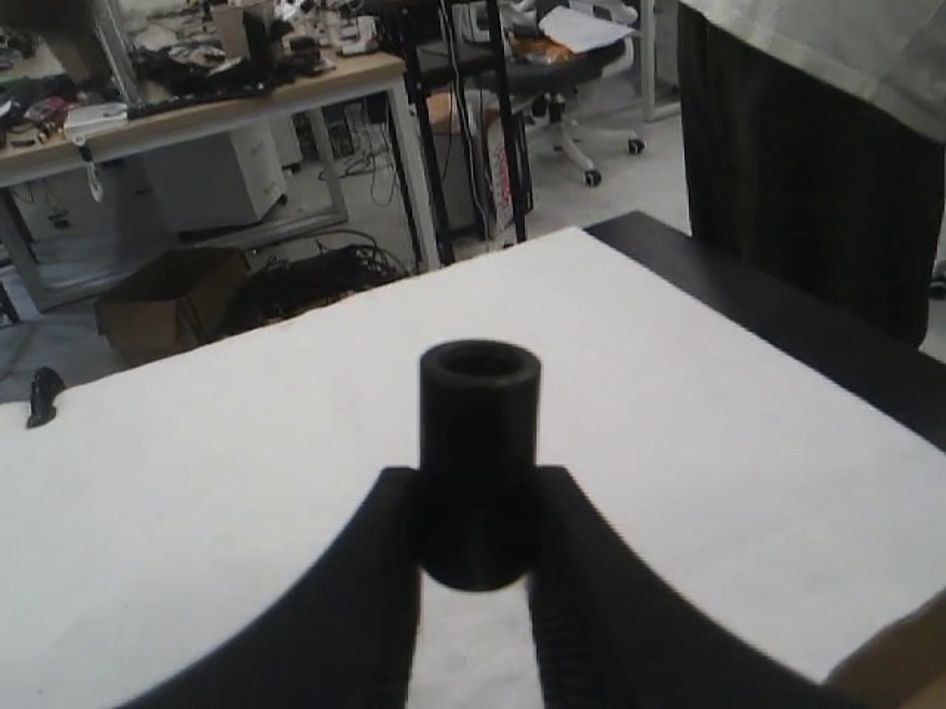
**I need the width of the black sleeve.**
roughly 0.7 inches

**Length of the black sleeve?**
1.5 inches, roughly.

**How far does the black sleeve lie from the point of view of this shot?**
Looks like 4.0 inches.

